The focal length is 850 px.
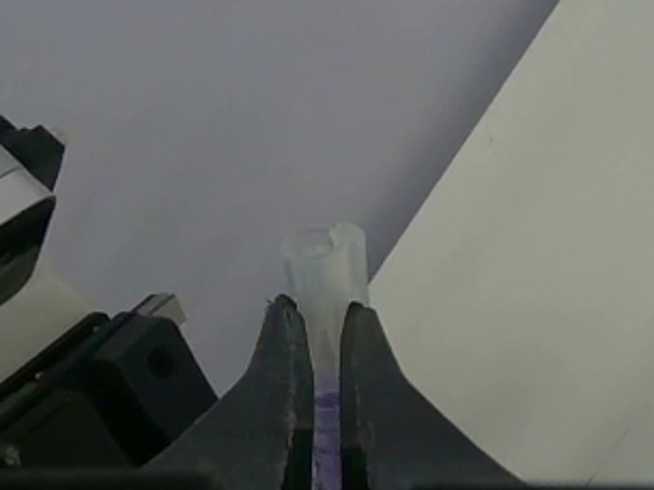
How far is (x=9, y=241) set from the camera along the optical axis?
0.182 m

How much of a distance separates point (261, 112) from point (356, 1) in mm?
115

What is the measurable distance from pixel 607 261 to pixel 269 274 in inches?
11.23

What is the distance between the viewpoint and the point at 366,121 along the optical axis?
2.276ft

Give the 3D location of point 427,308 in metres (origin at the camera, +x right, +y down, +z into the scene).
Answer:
(0.075, 0.047, 0.634)

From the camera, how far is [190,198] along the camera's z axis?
25.62 inches

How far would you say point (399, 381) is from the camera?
107 millimetres

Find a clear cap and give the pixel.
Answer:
[328,271]

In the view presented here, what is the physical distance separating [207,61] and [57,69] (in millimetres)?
108

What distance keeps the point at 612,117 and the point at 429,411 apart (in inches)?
20.87

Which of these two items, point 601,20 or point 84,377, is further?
point 601,20

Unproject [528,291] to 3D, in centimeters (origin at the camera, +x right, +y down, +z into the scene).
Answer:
(13.5, 3.1, 56.6)

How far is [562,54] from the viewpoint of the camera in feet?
2.145

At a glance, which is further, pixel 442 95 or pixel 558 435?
pixel 442 95

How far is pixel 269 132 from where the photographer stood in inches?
26.03

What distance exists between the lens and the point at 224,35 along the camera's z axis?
62.0cm

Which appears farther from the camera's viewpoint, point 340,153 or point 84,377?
point 340,153

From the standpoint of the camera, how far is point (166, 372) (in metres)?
0.209
